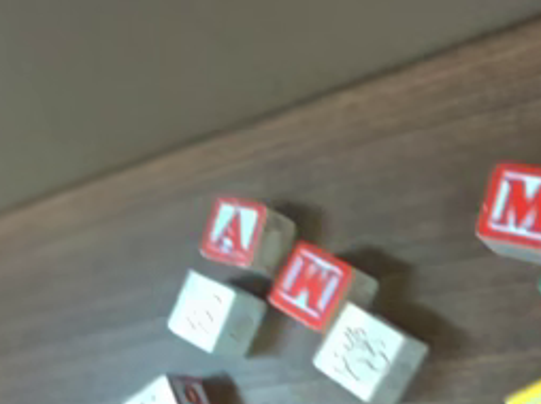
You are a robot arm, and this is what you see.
* **required jaw opening for the small pale wooden cube at [369, 356]:** 1.6 inches
* **sensor-to-small pale wooden cube at [369, 356] distance:** 10.7 inches
